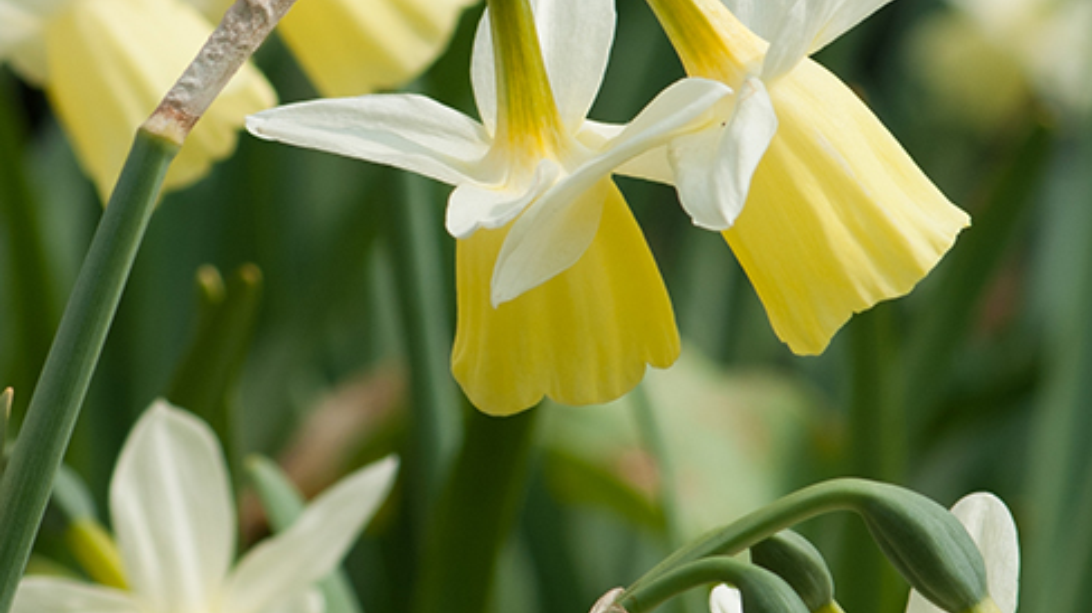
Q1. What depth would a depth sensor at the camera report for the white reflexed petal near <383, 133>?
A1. 7.3 inches

